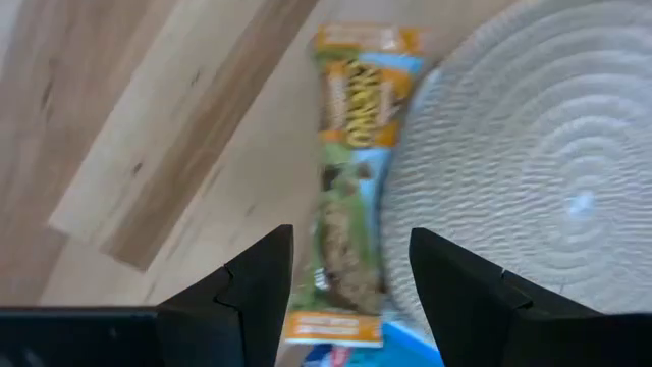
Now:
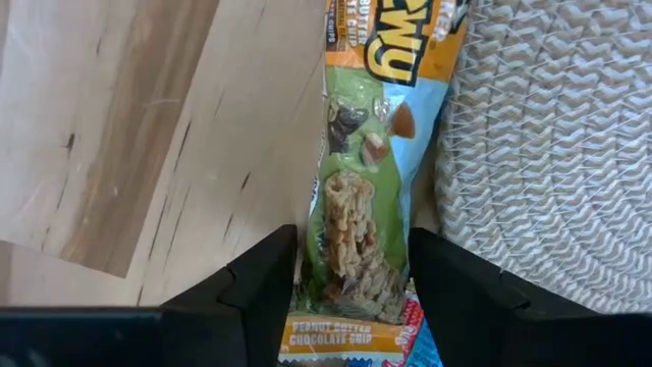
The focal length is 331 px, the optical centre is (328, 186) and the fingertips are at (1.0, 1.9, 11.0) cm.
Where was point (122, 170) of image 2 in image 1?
[167, 192]
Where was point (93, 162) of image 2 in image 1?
[147, 182]
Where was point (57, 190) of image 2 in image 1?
[116, 199]
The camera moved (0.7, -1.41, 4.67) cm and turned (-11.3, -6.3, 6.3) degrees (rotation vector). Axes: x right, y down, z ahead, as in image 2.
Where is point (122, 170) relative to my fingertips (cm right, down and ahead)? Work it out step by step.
Match in image 1: (167, 192)
Lens distortion: small
Without the rotation = (167, 192) rotated by (11.3, 6.3, -6.3) degrees = (207, 143)
Disparity in x = 207 - 122 = 85 px
Pixels from centre = 207 - 328 = -121 px
Depth = (focal length * move right - pixels from centre * move ahead) / disparity = (331 * 0.7 - (-121) * 4.67) / 85 = (231.7 - (-565.07)) / 85 = 796.77 / 85 = 9.4 cm
Right of the camera = (x - centre x) * depth / focal length = (122 - 328) * 9.4 / 331 = -5.9 cm
Down from the camera = (y - centre y) * depth / focal length = (170 - 186) * 9.4 / 331 = -0.5 cm
Offset = (right, down, depth) - fingertips = (-5.9, -0.5, 9.4) - (1.0, 1.9, 11.0) = (-6.9, -2.4, -1.6) cm
If I closed now, would that point be between the fingertips? no
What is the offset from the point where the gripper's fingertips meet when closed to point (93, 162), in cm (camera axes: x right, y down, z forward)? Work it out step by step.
Match in image 1: (147, 182)
Lens distortion: small
Without the rotation = (147, 182) rotated by (11.3, 6.3, -6.3) degrees = (186, 135)
Disparity in x = 186 - 93 = 93 px
Pixels from centre = 186 - 328 = -142 px
Depth = (focal length * move right - pixels from centre * move ahead) / disparity = (331 * 0.7 - (-142) * 4.67) / 93 = (231.7 - (-663.14)) / 93 = 894.84 / 93 = 9.6 cm
Right of the camera = (x - centre x) * depth / focal length = (93 - 328) * 9.6 / 331 = -6.8 cm
Down from the camera = (y - centre y) * depth / focal length = (162 - 186) * 9.6 / 331 = -0.7 cm
Offset = (right, down, depth) - fingertips = (-6.8, -0.7, 9.6) - (1.0, 1.9, 11.0) = (-7.8, -2.6, -1.4) cm
If I closed now, would that point be between the fingertips? no
